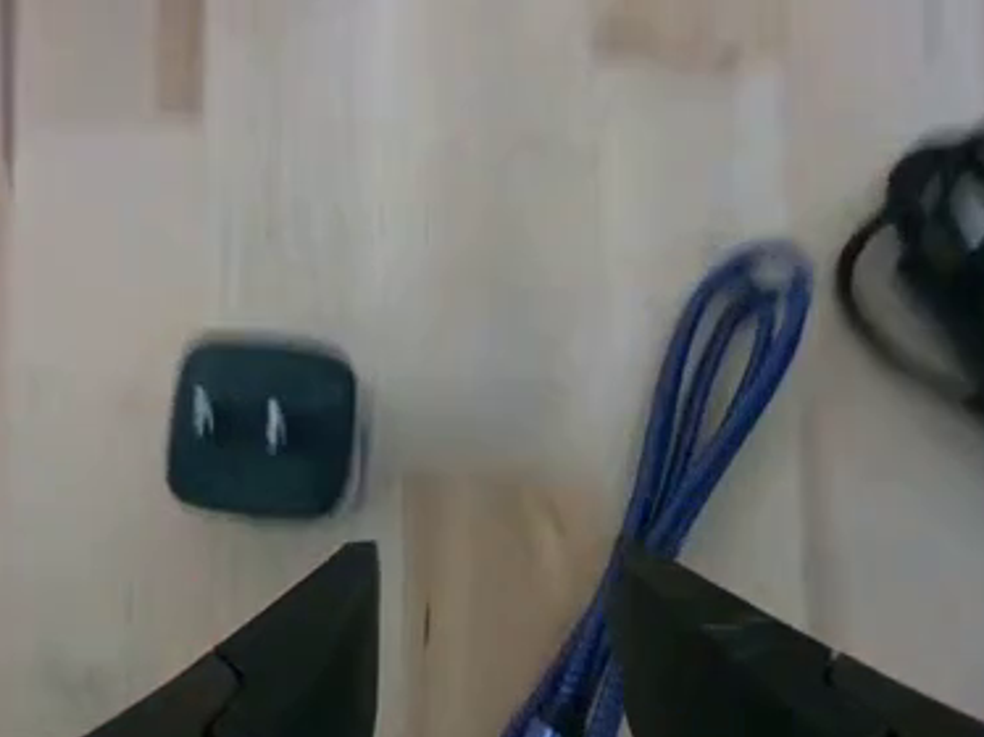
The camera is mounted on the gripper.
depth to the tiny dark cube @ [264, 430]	6in
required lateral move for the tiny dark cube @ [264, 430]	left
